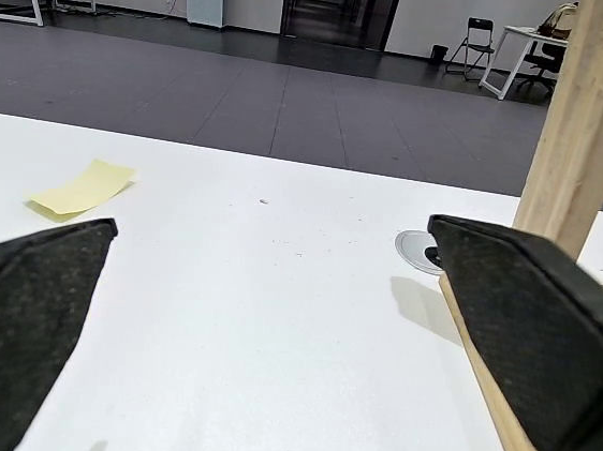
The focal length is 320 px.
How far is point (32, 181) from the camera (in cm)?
30.4
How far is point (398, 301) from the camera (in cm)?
25.2
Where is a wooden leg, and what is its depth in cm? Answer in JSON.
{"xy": [596, 101], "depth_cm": 13.3}
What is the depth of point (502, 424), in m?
0.182
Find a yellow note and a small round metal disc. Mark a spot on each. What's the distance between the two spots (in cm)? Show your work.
Yellow note: pixel (102, 179), depth: about 31.5 cm
Small round metal disc: pixel (412, 243), depth: about 31.5 cm
Gap in the image plane: about 30.7 cm
Depth gap = 31.5 - 31.5 = 0.0 cm
Total distance = sqrt(gap in the image plane^2 + depth gap^2) = sqrt(30.7^2 + 0.0^2) = 30.7 cm
